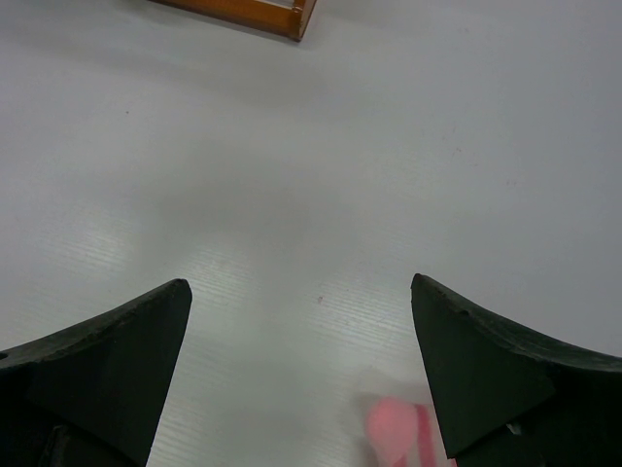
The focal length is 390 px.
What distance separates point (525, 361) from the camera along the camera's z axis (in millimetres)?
70

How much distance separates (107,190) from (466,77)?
37.1cm

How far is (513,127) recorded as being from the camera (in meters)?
0.38

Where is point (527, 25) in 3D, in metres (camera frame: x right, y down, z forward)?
(0.236, -0.232, 0.418)

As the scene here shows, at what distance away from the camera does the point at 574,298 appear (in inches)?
13.31

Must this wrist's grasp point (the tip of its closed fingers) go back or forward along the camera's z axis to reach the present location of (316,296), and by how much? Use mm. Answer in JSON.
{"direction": "forward", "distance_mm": 181}

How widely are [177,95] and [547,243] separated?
379 millimetres

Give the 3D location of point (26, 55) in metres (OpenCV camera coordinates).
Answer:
(-0.287, -0.181, 0.381)

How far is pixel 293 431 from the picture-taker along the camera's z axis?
0.30 m

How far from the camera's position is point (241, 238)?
34.1cm

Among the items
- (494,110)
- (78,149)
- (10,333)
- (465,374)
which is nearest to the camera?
(465,374)

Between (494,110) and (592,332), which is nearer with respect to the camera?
(592,332)

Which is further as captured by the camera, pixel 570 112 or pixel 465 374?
pixel 570 112

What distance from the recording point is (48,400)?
7.0 centimetres

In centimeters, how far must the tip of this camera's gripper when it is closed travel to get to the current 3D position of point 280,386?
19.2

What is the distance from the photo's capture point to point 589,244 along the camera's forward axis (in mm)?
352

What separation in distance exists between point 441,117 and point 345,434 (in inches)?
11.99

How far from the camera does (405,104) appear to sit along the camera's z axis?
38.4 centimetres

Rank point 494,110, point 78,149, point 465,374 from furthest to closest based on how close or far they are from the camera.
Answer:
point 494,110
point 78,149
point 465,374

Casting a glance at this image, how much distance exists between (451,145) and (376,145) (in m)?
0.07

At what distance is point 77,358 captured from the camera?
0.08 meters

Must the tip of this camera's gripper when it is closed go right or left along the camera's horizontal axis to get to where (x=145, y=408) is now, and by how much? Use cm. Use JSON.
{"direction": "left", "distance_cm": 4.3}

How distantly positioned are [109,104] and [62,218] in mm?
119

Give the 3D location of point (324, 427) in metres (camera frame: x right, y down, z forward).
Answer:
(0.009, 0.152, 0.304)

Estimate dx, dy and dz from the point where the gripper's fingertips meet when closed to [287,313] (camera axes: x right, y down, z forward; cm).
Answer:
(-1.7, 4.6, 17.6)

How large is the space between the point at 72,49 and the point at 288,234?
294 millimetres

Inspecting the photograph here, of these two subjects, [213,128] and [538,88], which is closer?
[213,128]
